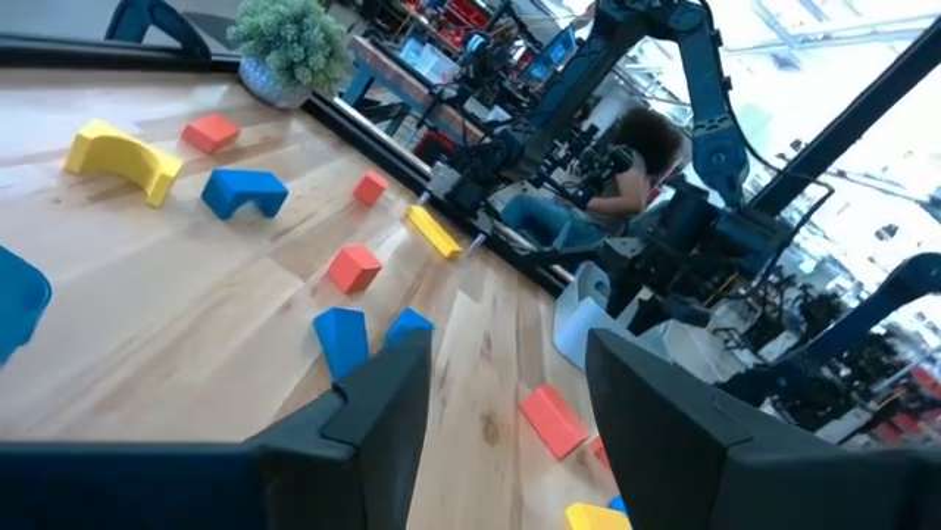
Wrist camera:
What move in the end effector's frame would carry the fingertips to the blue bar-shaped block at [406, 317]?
Move the gripper 0.068 metres to the left, 0.119 metres down and 0.267 metres forward.
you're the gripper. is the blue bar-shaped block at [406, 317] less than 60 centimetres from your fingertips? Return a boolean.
true
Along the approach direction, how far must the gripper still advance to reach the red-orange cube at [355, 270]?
Around 0.294 metres forward.
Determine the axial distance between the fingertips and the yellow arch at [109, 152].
Around 0.248 metres to go.
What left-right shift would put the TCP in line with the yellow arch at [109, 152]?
Approximately 0.272 metres to the left.
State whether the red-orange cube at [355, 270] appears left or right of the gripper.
Pretty sure it's left.
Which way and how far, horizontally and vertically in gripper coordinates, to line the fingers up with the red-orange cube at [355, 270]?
To line the gripper up with the red-orange cube at [355, 270] in its own frame, it should move 0.115 metres to the left and 0.087 metres down.
